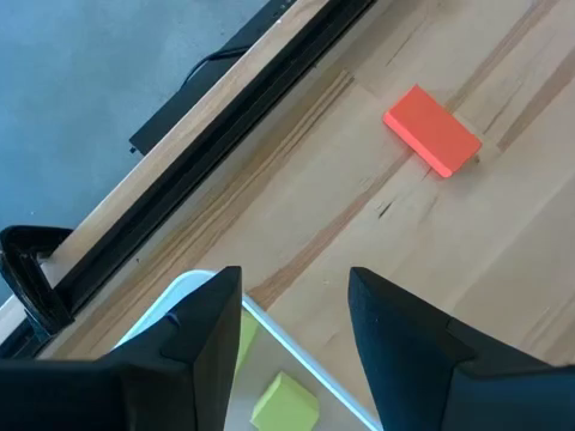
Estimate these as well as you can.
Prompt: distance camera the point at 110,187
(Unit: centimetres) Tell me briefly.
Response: From where the picture was taken, the point at 110,187 is about 115.5 cm away.

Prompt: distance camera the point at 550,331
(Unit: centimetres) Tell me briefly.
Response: From where the picture was taken, the point at 550,331 is about 26.4 cm away.

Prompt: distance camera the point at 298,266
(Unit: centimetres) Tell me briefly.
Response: From where the picture was taken, the point at 298,266 is about 27.2 cm away.

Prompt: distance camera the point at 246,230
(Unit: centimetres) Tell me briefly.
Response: From where the picture was taken, the point at 246,230 is about 27.5 cm away.

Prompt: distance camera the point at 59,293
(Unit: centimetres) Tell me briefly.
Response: From where the picture was taken, the point at 59,293 is about 25.2 cm away.

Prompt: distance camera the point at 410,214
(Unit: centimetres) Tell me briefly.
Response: From where the picture was taken, the point at 410,214 is about 27.4 cm away.

